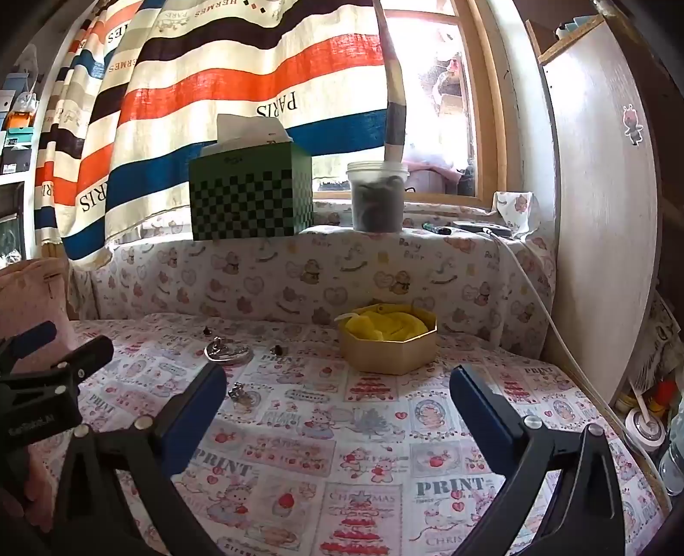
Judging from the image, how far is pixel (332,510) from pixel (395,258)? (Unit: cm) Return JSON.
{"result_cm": 31}
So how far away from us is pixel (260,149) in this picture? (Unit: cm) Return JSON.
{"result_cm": 32}
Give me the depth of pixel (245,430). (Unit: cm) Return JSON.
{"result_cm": 19}
